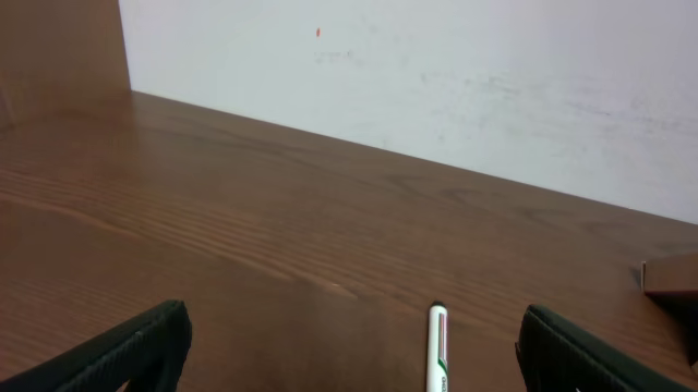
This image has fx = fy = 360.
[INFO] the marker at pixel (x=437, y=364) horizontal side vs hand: Right
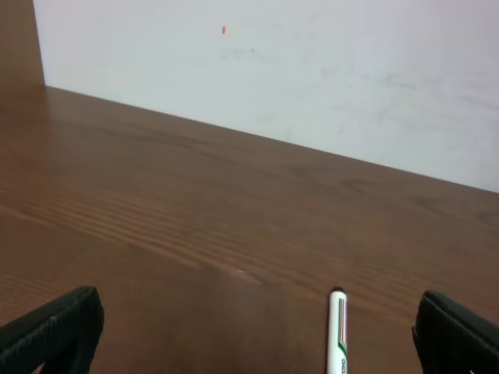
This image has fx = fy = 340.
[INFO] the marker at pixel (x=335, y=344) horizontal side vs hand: Right
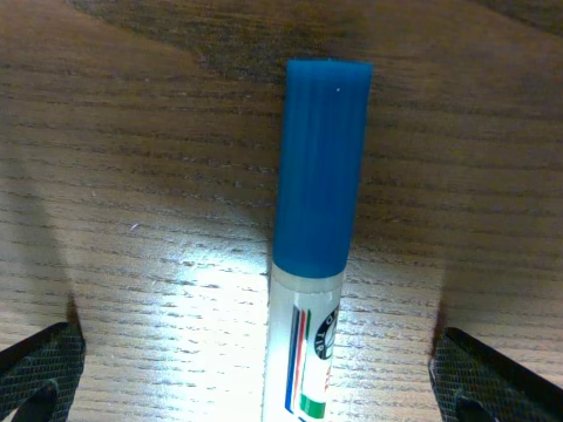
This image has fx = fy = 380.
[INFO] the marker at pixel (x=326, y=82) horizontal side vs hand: Right
